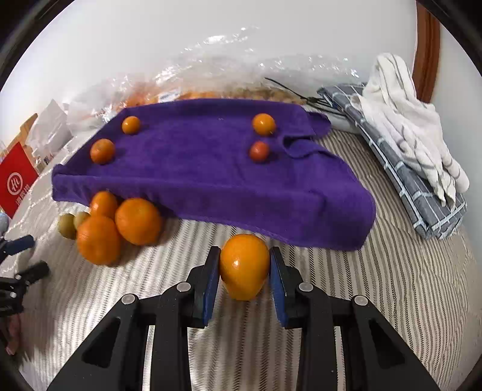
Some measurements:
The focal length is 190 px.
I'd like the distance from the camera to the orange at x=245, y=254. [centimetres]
About 10.0 cm.
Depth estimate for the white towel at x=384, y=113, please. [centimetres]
About 18.4 cm.
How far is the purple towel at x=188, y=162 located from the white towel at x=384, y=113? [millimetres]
About 277 mm.
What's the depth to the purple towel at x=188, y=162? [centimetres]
About 20.5 cm.
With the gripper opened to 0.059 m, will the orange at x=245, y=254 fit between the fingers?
Yes.
